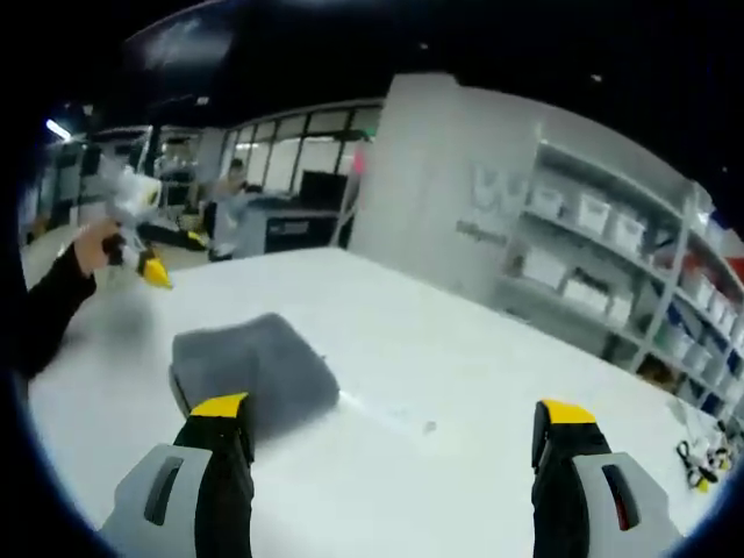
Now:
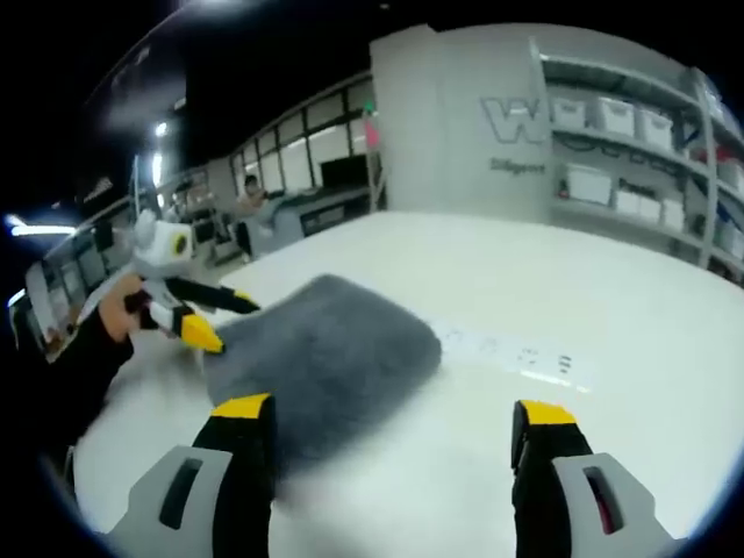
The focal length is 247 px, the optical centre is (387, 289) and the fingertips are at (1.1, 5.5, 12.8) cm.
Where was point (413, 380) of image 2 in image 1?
[310, 412]
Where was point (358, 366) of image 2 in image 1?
[279, 392]
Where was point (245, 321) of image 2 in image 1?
[205, 333]
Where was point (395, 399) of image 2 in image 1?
[296, 421]
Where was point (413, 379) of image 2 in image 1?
[311, 411]
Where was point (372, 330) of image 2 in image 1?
[294, 369]
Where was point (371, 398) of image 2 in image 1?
[280, 415]
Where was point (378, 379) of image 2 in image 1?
[290, 404]
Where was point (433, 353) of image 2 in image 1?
[331, 398]
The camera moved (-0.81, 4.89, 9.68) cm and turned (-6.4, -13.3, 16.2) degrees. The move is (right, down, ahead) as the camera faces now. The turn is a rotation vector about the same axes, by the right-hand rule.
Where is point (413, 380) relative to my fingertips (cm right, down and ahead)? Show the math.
Same point in image 1: (310, 412)
Lens distortion: too large to triangulate
Depth ≈ 20.8 cm
Right of the camera ≈ 2.3 cm
Down from the camera ≈ 8.1 cm
From the fingertips = (right, down, depth) - fingertips = (2.3, 8.1, 20.8) - (1.1, 5.5, 12.8) = (1.2, 2.6, 8.0) cm
Is that point where the fingertips would close? no
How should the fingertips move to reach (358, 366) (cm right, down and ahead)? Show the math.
Same point in image 1: (279, 392)
Lens distortion: too large to triangulate
Depth ≈ 19.2 cm
Right of the camera ≈ -2.3 cm
Down from the camera ≈ 6.2 cm
From the fingertips = (right, down, depth) - fingertips = (-2.3, 6.2, 19.2) - (1.1, 5.5, 12.8) = (-3.4, 0.7, 6.4) cm
Is that point where the fingertips would close? no
